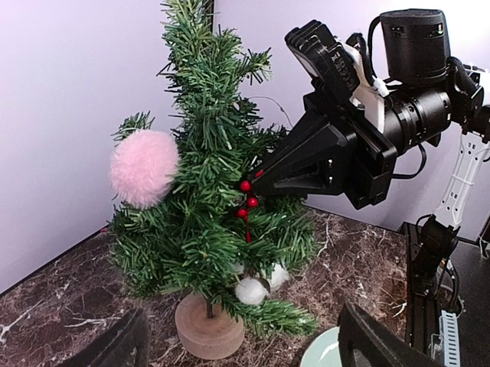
When rendering a z-buffer whose values increase with distance from the camera, which has the larger value, the dark red bauble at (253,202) or the stump? -> the stump
Scanning the photo from top to bottom, do you reach the cotton boll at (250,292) before the dark red bauble? -> no
In OpenGL-style texture coordinates with v = 0 at the bottom of the image, which has the smaller v, the dark red bauble or the cotton boll? -> the cotton boll
